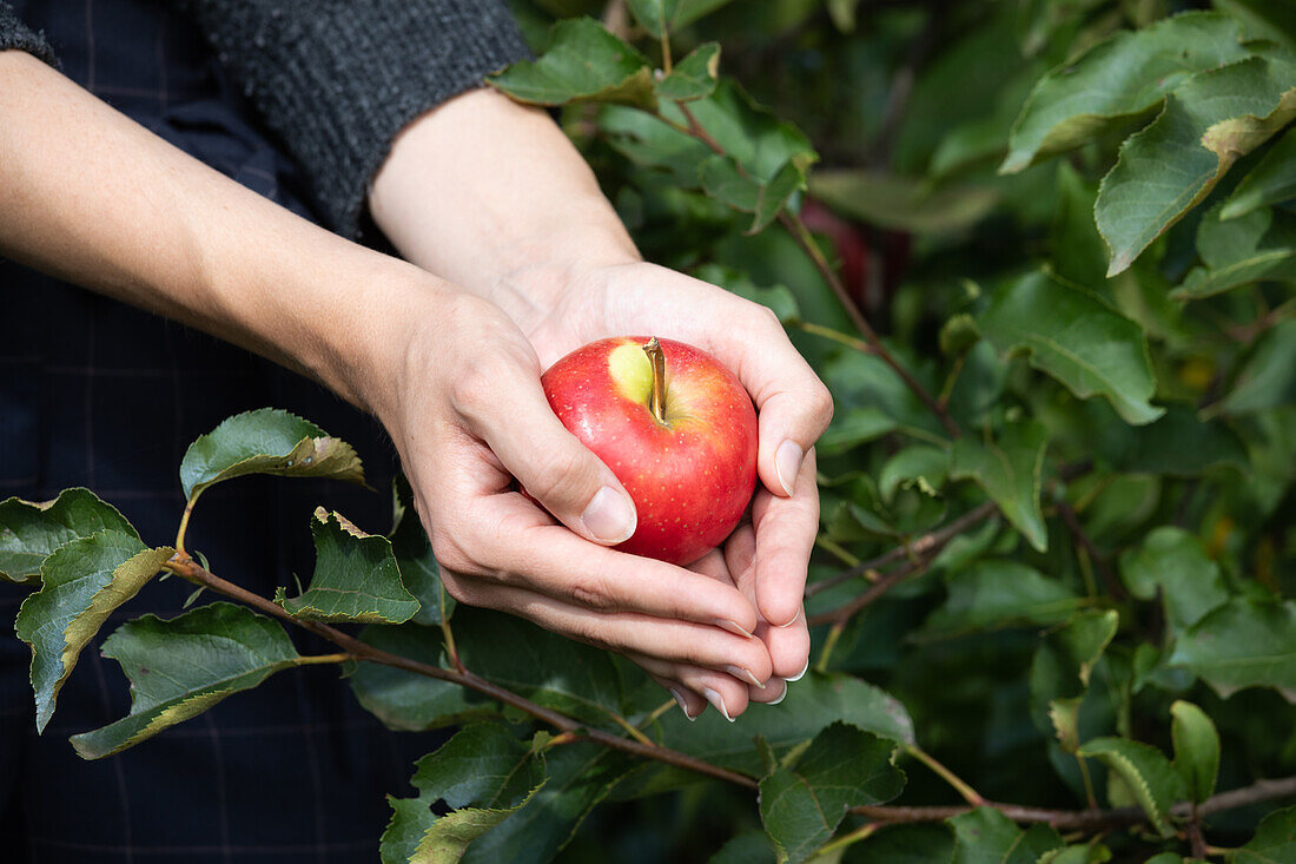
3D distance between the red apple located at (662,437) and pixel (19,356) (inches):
8.5
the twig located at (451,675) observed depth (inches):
19.2
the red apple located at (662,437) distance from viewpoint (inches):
19.5
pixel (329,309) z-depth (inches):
19.6
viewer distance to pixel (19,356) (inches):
20.6
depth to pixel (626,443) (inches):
19.3
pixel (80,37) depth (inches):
21.7
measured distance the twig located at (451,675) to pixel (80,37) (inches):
10.3
